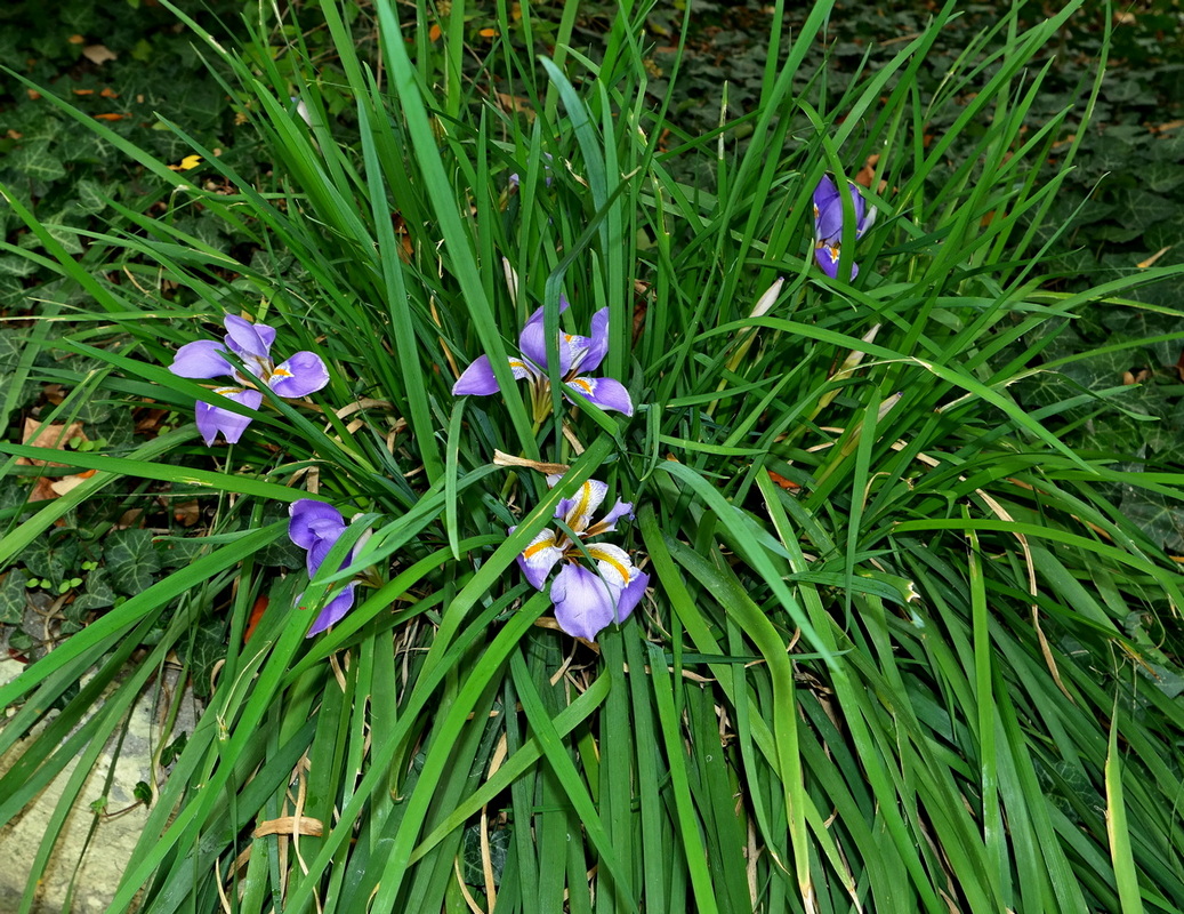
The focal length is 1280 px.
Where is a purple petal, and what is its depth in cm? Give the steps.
Location: (581, 602)
Endpoints: (566, 564), (595, 639)
Apparent span = sqrt((595 - 566)**2 + (639 - 564)**2) = 80 px
Physical span ~ 3.3 cm
Depth = focal length * physical span / apparent span = 1280 * 3.3 / 80 = 52.8 cm
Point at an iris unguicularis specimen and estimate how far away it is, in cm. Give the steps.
Location: (569, 369)
Endpoints: (457, 378), (618, 381)
Apparent span = sqrt((618 - 457)**2 + (381 - 378)**2) = 161 px
Physical span ~ 6.9 cm
Depth = focal length * physical span / apparent span = 1280 * 6.9 / 161 = 54.9 cm
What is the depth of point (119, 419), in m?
0.706
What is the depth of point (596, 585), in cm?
53.1
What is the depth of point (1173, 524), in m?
0.687
